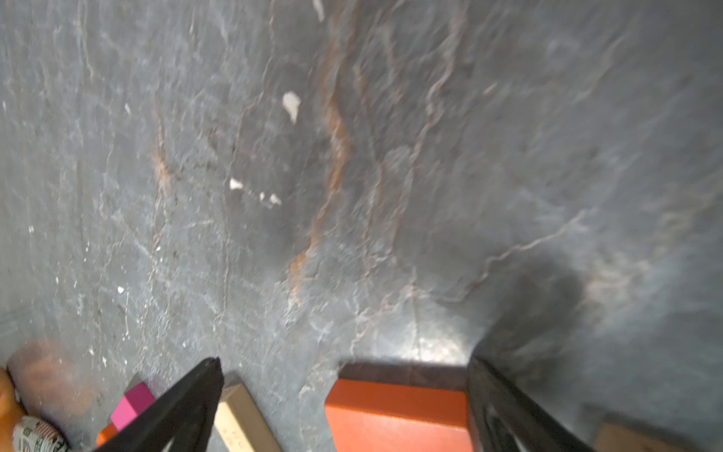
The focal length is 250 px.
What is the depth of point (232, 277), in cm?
14.2
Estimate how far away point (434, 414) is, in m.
0.094
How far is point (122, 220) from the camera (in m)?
0.176
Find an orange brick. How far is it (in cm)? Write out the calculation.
Pixel: (380, 418)
Opposite edges: (326, 415), (469, 415)
Span in the image = 469 - 326 = 143 px
Physical span ~ 6.0 cm
Distance = focal length * physical span / span in the image = 250 * 6.0 / 143 = 10.5 cm
